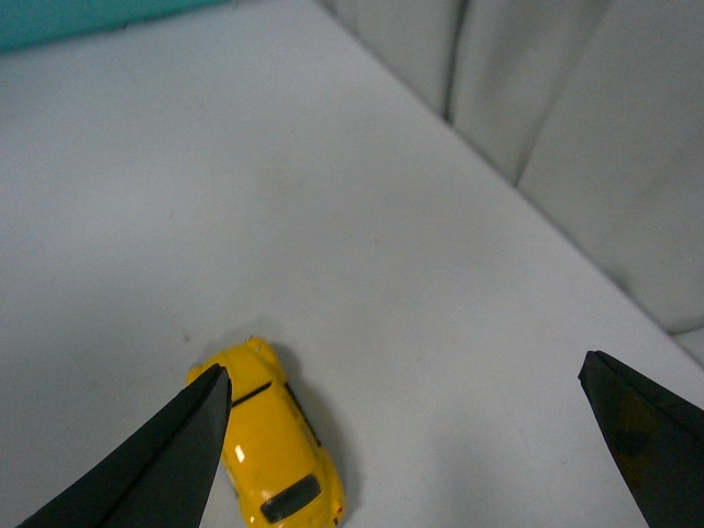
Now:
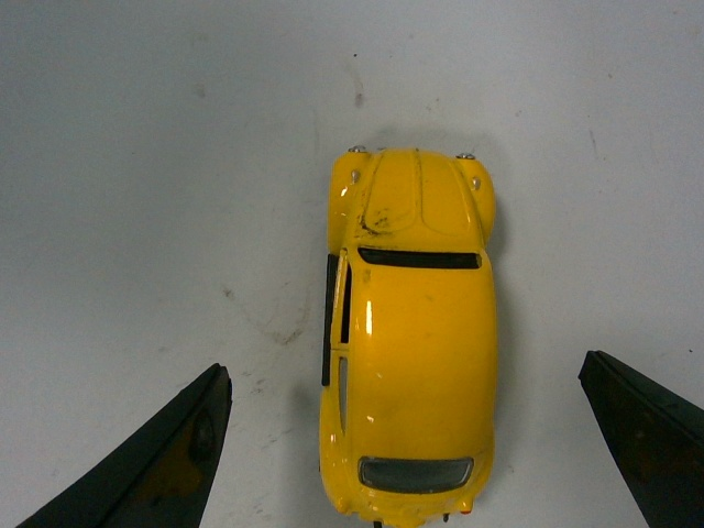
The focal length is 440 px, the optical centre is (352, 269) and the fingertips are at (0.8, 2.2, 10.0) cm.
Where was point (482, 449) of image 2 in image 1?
[315, 466]
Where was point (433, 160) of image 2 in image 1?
[233, 350]
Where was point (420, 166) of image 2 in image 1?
[227, 357]
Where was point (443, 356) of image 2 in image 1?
[271, 436]
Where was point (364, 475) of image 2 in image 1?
[270, 517]
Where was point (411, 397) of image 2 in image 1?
[266, 464]
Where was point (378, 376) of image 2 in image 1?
[242, 457]
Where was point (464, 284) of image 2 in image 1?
[265, 398]
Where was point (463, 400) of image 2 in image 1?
[291, 450]
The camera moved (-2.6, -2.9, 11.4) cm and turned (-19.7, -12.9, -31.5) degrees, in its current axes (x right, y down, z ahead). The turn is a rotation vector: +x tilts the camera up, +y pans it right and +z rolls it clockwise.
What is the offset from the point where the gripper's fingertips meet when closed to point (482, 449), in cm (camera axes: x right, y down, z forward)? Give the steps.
In image 1: (315, 466)
Lens distortion: small
Corrected for the turn = (315, 466) rotated by (19.7, 12.9, 31.5) degrees = (359, 290)
Disparity in y = 290 - 449 = -159 px
Pixels from centre = 290 - 269 = 21 px
Depth = (focal length · move down - pixels from centre · move ahead) / disparity = (440 · (-2.9) - 21 · 11.4) / (-159) = (-1276 - 239.4) / (-159) = -1515.4 / (-159) = 9.5 cm
Right of the camera = (x - centre x) · depth / focal length = (482 - 352) · 9.5 / 440 = 2.8 cm
Down from the camera = (y - centre y) · depth / focal length = (449 - 269) · 9.5 / 440 = 3.9 cm
From the fingertips = (right, down, depth) - fingertips = (2.8, 3.9, 9.5) - (0.8, 2.2, 10.0) = (2.0, 1.7, -0.5) cm
If I closed now, would that point be between the fingertips? maybe
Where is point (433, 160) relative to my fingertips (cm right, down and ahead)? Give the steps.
In image 1: (233, 350)
Lens distortion: small
Corrected for the turn = (233, 350) rotated by (19.7, 12.9, 31.5) degrees = (347, 158)
Disparity in x = 347 - 433 = -86 px
Pixels from centre = 347 - 352 = -5 px
Depth = (focal length · move right - pixels from centre · move ahead) / disparity = (440 · (-2.6) - (-5) · 11.4) / (-86) = (-1144 - (-57)) / (-86) = -1087 / (-86) = 12.6 cm
Right of the camera = (x - centre x) · depth / focal length = (433 - 352) · 12.6 / 440 = 2.3 cm
Down from the camera = (y - centre y) · depth / focal length = (160 - 269) · 12.6 / 440 = -3.1 cm
From the fingertips = (right, down, depth) - fingertips = (2.3, -3.1, 12.6) - (0.8, 2.2, 10.0) = (1.5, -5.3, 2.6) cm
If I closed now, would that point be between the fingertips? no
